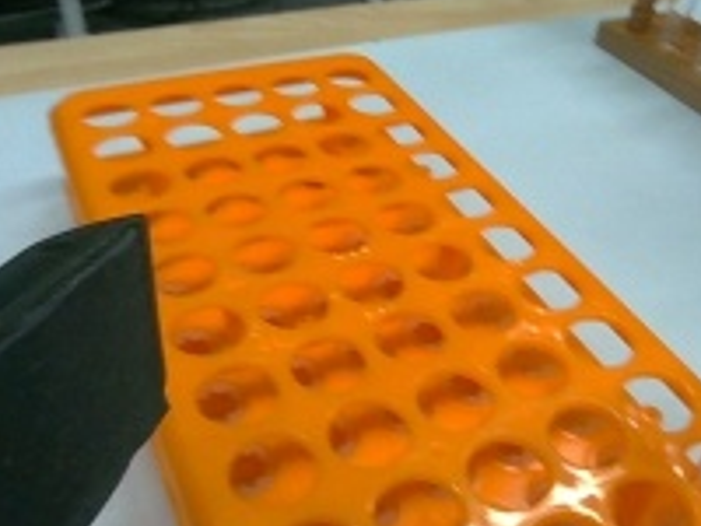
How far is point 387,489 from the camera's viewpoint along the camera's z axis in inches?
6.42

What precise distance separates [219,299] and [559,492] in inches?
3.83

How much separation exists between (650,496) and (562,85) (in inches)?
11.40

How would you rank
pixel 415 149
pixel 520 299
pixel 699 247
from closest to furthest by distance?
pixel 520 299, pixel 415 149, pixel 699 247

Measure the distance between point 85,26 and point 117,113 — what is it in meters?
1.693

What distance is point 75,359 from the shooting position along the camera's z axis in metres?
0.078

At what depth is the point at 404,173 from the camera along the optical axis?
9.94 inches

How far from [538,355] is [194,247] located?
9.9cm

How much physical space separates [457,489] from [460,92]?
0.903ft

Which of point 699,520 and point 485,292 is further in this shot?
point 485,292

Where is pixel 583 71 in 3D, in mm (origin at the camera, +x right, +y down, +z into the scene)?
(135, -111, 424)

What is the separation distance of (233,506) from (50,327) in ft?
0.315

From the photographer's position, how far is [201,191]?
0.241 m

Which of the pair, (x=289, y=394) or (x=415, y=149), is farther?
(x=415, y=149)

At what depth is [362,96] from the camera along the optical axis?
295 millimetres

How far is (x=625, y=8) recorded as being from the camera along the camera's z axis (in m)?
0.506

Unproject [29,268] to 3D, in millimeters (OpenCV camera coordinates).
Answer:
(-31, 0, 81)

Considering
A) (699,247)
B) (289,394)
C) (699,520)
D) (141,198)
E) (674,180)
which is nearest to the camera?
(699,520)

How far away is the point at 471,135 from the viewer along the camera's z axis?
0.365 metres

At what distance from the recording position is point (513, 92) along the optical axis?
40.0 centimetres

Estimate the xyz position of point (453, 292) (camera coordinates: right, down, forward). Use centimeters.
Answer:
(2.9, 0.8, 20.8)

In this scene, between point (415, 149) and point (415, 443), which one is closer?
point (415, 443)

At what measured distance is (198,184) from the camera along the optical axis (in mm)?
245
